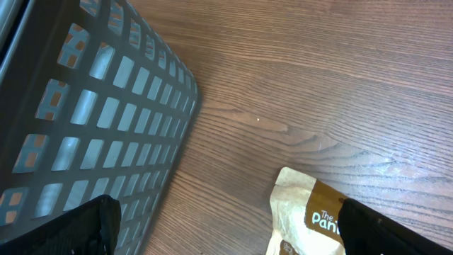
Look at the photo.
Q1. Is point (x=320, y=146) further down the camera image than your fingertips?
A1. No.

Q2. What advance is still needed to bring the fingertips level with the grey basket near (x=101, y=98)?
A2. Approximately 3.8 in.

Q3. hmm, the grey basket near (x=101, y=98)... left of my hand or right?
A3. Left, no doubt.

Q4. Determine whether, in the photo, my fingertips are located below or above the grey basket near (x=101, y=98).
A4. In the photo, the fingertips are below the grey basket near (x=101, y=98).

